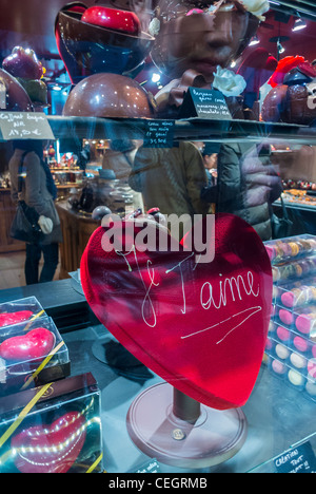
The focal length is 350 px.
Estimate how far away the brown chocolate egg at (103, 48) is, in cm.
66.7
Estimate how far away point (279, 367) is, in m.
0.83
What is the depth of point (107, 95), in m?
0.65
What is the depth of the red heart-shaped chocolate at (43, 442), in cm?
50.6
